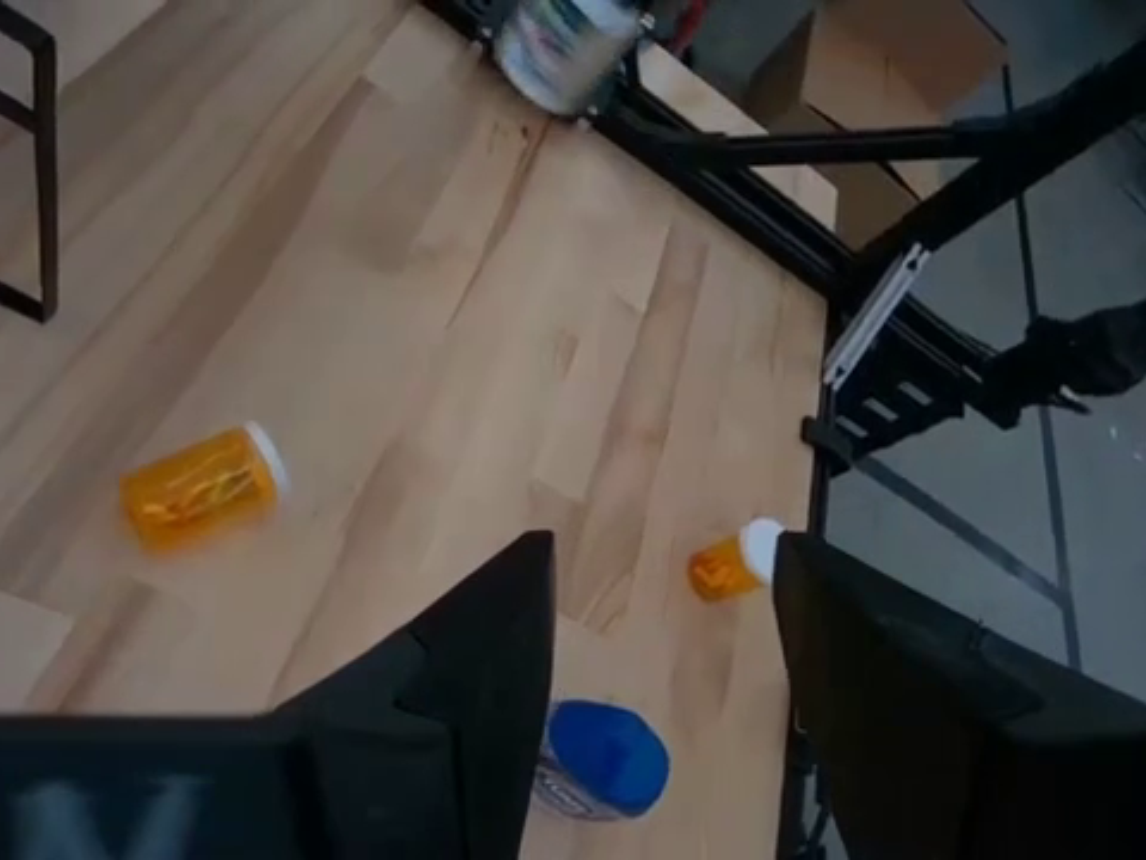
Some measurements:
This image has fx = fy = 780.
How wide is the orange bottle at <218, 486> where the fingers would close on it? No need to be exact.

4 cm

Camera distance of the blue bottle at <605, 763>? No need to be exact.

37 cm

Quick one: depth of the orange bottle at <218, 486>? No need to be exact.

38 cm

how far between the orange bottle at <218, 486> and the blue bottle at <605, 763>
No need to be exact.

23 cm

